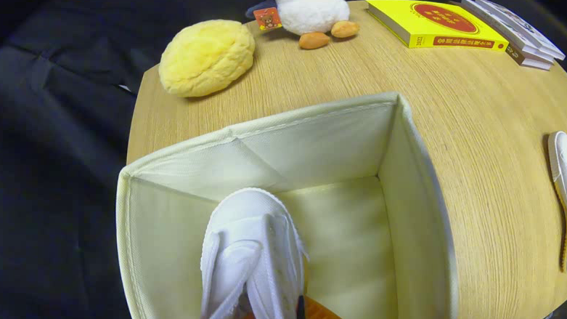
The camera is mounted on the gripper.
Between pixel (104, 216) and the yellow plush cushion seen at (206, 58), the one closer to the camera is the yellow plush cushion seen at (206, 58).
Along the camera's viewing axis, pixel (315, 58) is 359 mm out.
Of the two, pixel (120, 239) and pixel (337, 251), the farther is pixel (337, 251).
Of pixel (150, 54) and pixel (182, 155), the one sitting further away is pixel (150, 54).
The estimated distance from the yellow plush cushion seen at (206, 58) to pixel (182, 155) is 228 mm.
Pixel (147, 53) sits 637 mm from the camera.
